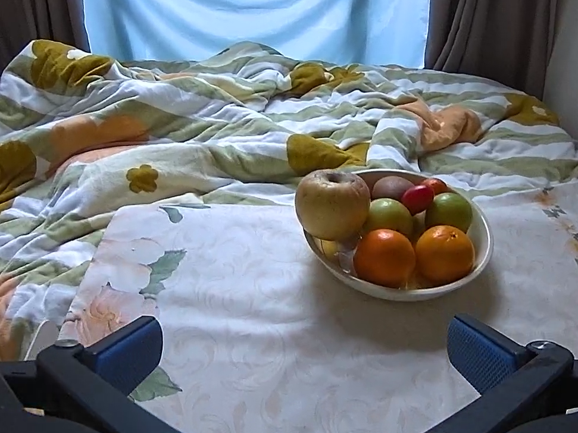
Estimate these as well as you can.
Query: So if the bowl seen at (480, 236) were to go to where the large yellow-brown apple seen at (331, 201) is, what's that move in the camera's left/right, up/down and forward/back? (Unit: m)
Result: left 0.16 m, up 0.03 m and back 0.05 m
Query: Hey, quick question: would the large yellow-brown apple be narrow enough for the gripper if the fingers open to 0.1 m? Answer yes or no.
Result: yes
